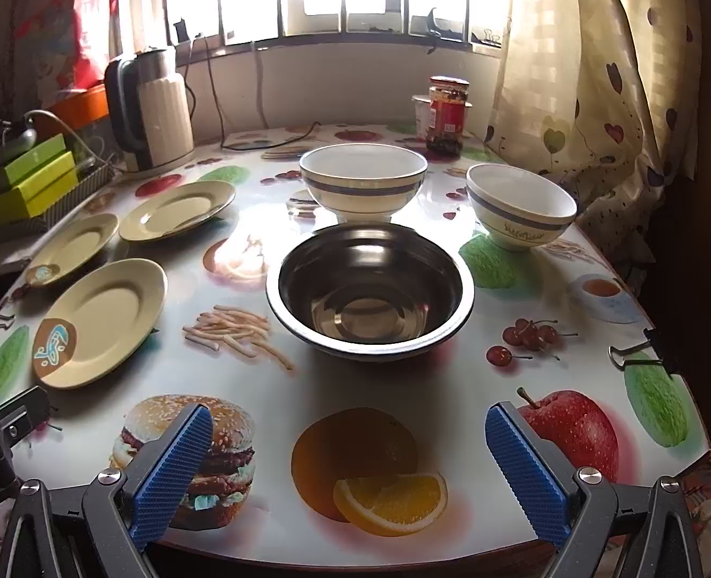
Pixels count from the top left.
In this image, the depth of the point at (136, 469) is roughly 2.5 inches.
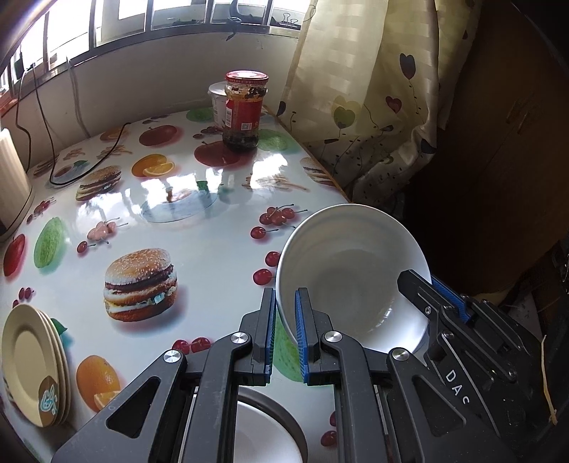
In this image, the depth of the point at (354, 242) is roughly 6.1 inches.
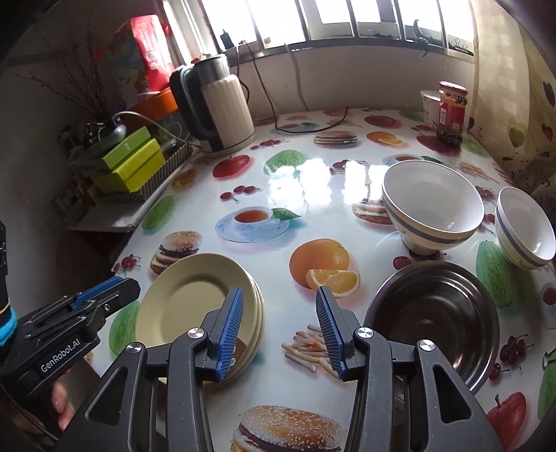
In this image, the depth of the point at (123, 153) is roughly 16.3 inches.
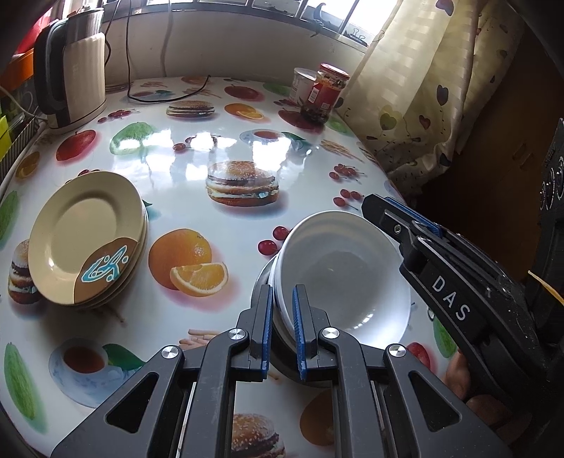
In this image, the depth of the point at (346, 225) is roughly 6.0 inches.
